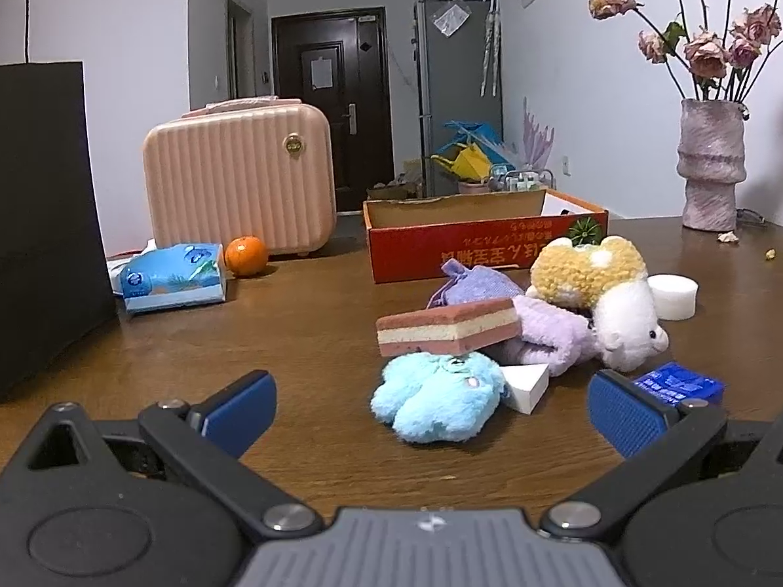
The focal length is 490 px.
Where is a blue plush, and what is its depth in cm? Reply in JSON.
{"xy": [430, 396], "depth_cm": 30.2}
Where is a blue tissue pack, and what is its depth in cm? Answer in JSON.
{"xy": [183, 275], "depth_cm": 53.5}
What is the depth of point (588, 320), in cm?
40.5
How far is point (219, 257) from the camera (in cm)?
59.1
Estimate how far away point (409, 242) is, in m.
0.600
